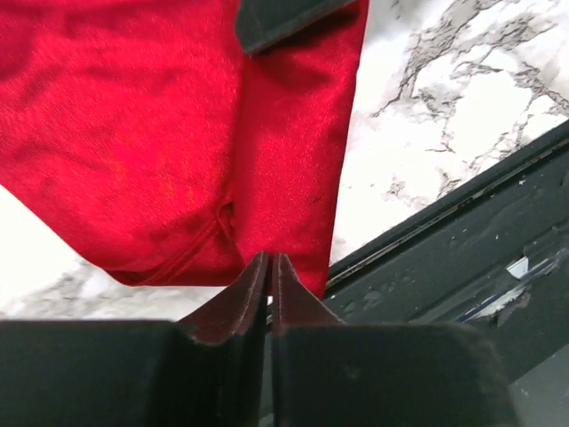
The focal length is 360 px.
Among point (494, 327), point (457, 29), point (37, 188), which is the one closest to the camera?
point (37, 188)

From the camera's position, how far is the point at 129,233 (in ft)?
0.55

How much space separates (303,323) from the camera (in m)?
0.08

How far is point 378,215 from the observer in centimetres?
19.7

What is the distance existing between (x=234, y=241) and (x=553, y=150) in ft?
0.67

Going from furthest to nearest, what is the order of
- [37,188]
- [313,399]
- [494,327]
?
[494,327]
[37,188]
[313,399]

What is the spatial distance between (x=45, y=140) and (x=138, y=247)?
62 millimetres

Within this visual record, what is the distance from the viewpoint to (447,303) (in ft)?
0.71

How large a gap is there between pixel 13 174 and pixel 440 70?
217 mm

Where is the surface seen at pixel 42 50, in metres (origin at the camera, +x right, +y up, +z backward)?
(-0.104, 0.070, -0.152)

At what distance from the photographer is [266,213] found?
6.42 inches

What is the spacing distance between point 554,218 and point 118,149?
0.855 feet

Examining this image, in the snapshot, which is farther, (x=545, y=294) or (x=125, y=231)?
(x=545, y=294)

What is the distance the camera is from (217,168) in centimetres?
17.4

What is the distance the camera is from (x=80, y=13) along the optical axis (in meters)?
0.15

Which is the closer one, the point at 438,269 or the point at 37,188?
the point at 37,188

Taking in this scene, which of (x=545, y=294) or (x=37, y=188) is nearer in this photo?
(x=37, y=188)

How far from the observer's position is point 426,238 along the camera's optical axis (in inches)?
8.16

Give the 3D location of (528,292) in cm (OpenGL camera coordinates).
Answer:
(15.8, -5.1, -22.5)

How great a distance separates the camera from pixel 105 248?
0.17 meters

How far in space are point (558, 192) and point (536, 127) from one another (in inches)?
1.82

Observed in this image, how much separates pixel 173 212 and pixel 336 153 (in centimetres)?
8.4

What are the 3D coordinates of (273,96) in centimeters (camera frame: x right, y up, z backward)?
(-0.5, 5.3, -16.1)
